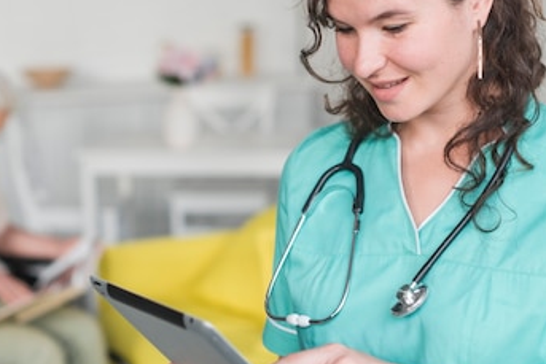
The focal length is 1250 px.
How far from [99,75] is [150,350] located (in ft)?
10.1

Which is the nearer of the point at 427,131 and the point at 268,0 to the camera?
the point at 427,131

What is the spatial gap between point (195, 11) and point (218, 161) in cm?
191

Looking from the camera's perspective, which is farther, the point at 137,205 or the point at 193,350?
the point at 137,205

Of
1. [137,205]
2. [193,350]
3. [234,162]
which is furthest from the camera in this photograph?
[137,205]

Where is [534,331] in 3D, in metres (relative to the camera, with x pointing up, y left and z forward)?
(-0.14, -0.25, 1.19)

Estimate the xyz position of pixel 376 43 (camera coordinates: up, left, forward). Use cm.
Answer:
(13, -10, 118)

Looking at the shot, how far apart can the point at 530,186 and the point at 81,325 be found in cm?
228

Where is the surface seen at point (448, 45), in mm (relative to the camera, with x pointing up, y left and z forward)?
(132, -169, 1200)

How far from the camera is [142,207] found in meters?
6.10

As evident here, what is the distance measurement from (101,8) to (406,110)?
510cm

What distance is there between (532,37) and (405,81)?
0.58 feet

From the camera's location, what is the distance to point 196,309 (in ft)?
11.8

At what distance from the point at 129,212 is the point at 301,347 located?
4.59 m

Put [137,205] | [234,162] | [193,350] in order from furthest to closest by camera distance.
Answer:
1. [137,205]
2. [234,162]
3. [193,350]

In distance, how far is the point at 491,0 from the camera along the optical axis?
1.24 m

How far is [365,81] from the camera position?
4.02ft

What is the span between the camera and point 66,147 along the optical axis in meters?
5.82

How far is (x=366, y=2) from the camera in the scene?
117cm

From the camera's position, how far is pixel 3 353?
10.2 feet

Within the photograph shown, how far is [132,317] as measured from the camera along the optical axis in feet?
3.96

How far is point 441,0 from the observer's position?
1.18 metres

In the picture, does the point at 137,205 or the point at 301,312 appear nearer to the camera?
the point at 301,312
